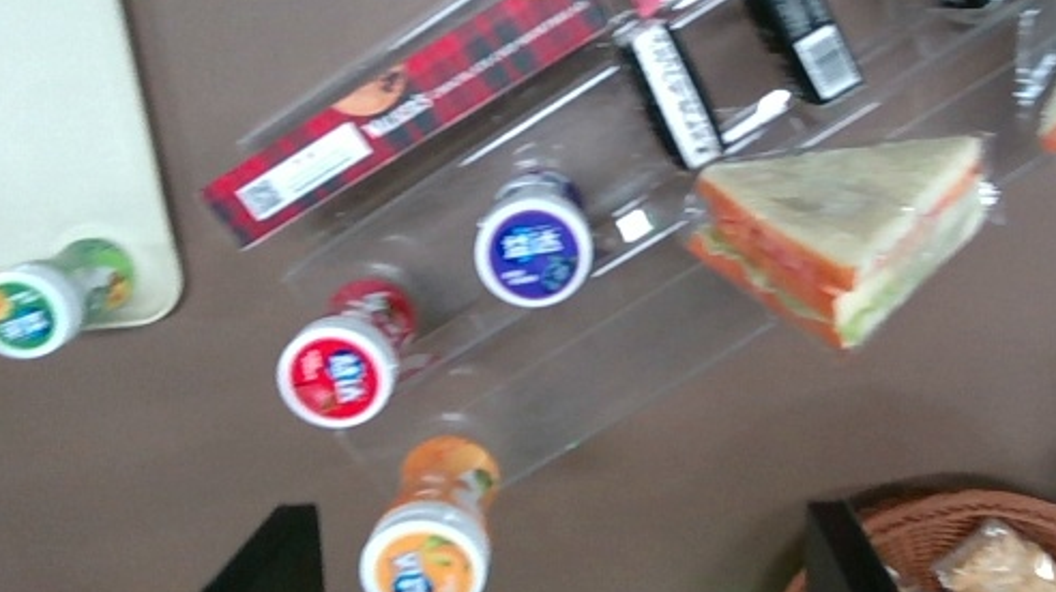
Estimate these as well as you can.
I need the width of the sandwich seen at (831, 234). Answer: 13.4 centimeters
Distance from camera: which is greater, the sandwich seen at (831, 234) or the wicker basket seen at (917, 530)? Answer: the wicker basket
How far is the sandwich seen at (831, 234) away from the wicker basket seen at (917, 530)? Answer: 38.0 centimeters
